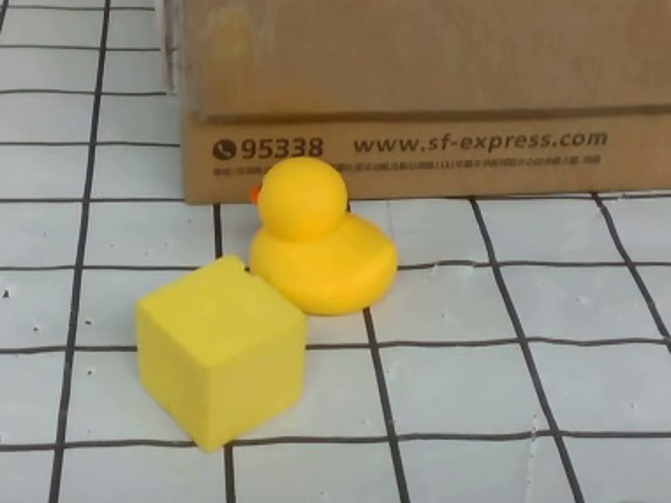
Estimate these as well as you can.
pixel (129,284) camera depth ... 36 centimetres
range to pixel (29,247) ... 37 centimetres
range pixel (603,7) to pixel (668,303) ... 10 centimetres
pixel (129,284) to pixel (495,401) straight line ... 13 centimetres
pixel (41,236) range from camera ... 38 centimetres
